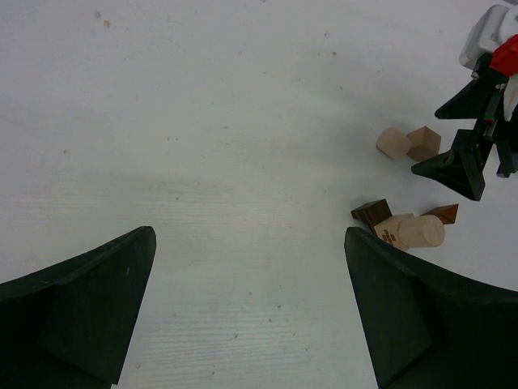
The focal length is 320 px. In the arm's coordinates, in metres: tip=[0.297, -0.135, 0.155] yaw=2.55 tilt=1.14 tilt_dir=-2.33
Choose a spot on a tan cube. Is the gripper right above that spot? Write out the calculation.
Tan cube: pixel (425, 141)
Spot straight below the gripper: (193, 266)
Error right in the image ~ 0.268 m
Error up in the image ~ 0.154 m
Image right, in the arm's axes = (cos(yaw), sin(yaw)) = (cos(2.55), sin(2.55)) = (-0.830, 0.558)
Image up, in the arm's axes = (-sin(yaw), cos(yaw)) = (-0.558, -0.830)
Move = error right * image right + error up * image up = 0.268 * (-0.830, 0.558) + 0.154 * (-0.558, -0.830) = (-0.308, 0.022) m
Target = tip + move = (0.297, -0.135) + (-0.308, 0.022) = (-0.011, -0.113) m
Distance to move = sqrt((-0.308)**2 + 0.022**2) = 0.309 m
Lined up (within 0.02 m)? 0.309 >= 0.02, so no
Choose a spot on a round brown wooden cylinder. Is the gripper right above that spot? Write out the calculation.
Round brown wooden cylinder: pixel (422, 231)
Spot straight below the gripper: (193, 266)
Error right in the image ~ 0.195 m
Error up in the image ~ 0.031 m
Image right, in the arm's axes = (cos(yaw), sin(yaw)) = (cos(2.55), sin(2.55)) = (-0.830, 0.558)
Image up, in the arm's axes = (-sin(yaw), cos(yaw)) = (-0.558, -0.830)
Move = error right * image right + error up * image up = 0.195 * (-0.830, 0.558) + 0.031 * (-0.558, -0.830) = (-0.179, 0.083) m
Target = tip + move = (0.297, -0.135) + (-0.179, 0.083) = (0.118, -0.052) m
Distance to move = sqrt((-0.179)**2 + 0.083**2) = 0.197 m
Lined up (within 0.02 m)? 0.197 >= 0.02, so no
